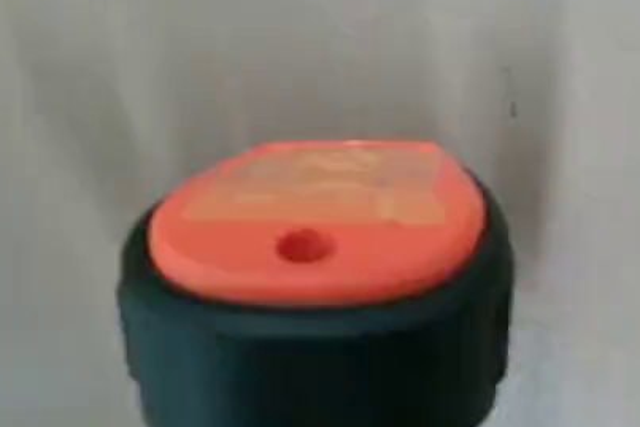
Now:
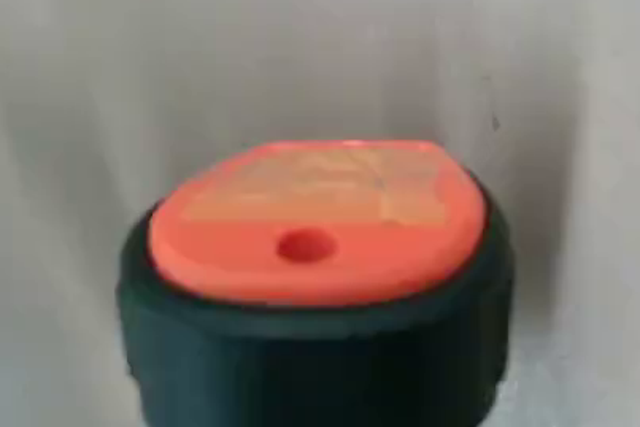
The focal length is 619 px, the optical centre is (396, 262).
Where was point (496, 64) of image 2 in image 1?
[490, 61]
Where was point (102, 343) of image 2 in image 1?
hidden
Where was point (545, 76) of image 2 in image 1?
[535, 74]
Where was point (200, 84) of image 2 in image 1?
[217, 76]
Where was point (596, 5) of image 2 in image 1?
[582, 9]
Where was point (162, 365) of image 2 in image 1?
on the gripper
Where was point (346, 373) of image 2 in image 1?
on the gripper
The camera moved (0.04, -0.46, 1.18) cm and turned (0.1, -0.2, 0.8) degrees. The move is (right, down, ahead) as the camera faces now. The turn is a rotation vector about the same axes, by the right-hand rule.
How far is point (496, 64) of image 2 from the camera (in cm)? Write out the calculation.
In image 1: (490, 61)
Lens distortion: small
Without the rotation = (490, 61) rotated by (-0.1, 0.2, -0.8) degrees = (489, 61)
Shift in x = 489 − 496 = -7 px, too small to triangulate
Depth by eye ≈ 13.6 cm
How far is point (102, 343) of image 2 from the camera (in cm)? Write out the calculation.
In image 1: hidden, so can't triangulate
Depth by eye ≈ 16.7 cm
